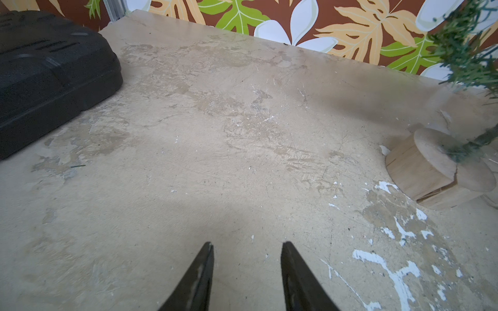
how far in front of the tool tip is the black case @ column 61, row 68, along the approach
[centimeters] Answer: about 14.4 centimeters
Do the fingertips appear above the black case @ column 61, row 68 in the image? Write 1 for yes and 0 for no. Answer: 0
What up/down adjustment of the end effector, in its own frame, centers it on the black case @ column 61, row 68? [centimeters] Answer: up: 8.0 centimeters
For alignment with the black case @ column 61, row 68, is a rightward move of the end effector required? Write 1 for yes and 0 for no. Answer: 0
